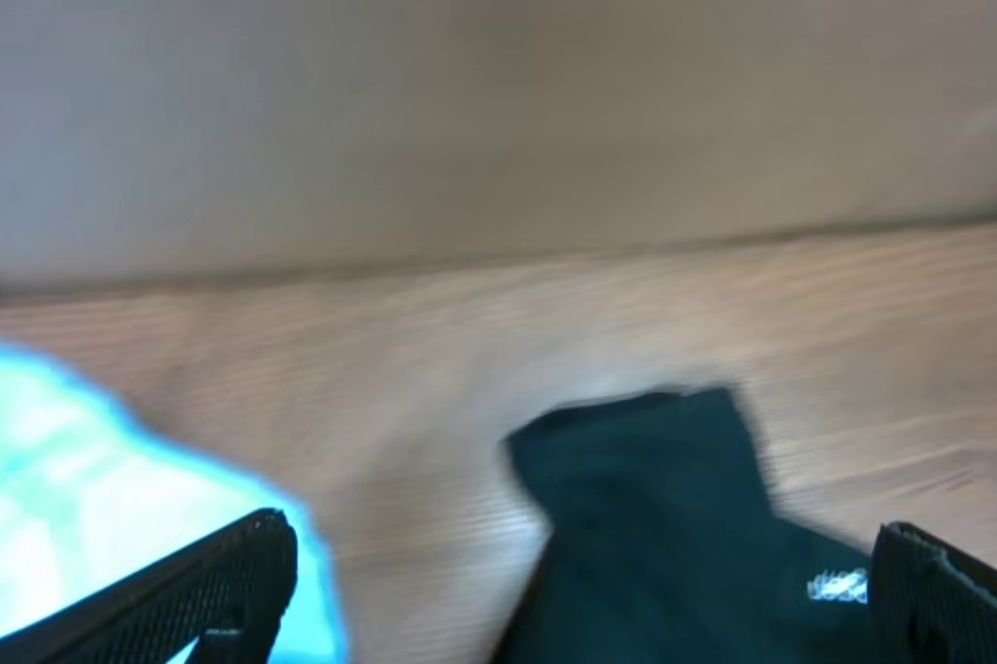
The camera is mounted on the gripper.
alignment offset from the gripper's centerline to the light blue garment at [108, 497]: left: 24.3 centimetres, down: 13.7 centimetres
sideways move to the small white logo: right: 14.0 centimetres
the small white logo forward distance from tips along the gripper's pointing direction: 16.9 centimetres
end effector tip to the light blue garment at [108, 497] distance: 32.4 centimetres
